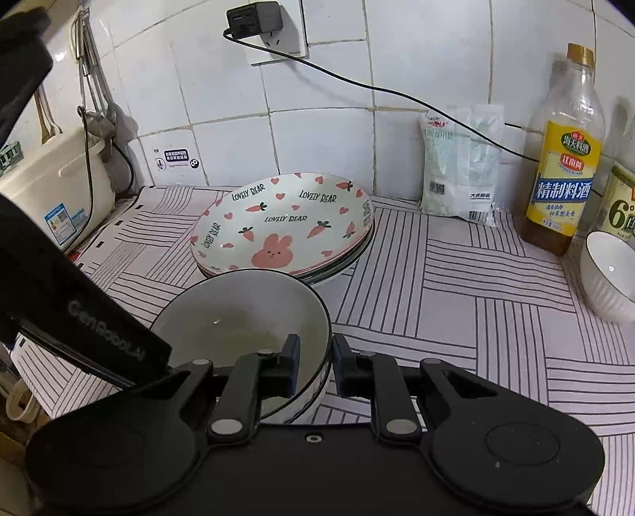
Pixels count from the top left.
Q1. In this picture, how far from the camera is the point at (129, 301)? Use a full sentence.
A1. From the lens, the point at (129, 301) is about 30.5 cm away.

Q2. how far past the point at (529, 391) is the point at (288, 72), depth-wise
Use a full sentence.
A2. Relative to the point at (529, 391), the point at (288, 72) is further back by 14.3 cm.

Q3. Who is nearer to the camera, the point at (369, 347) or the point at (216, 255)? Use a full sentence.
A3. Comparing how far the point at (369, 347) and the point at (216, 255) are from the camera, the nearer is the point at (369, 347).

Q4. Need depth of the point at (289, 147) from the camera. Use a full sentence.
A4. The point at (289, 147) has a depth from the camera of 40.1 cm.

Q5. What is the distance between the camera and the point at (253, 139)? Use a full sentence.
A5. By my estimate, the point at (253, 139) is 40.8 cm from the camera.

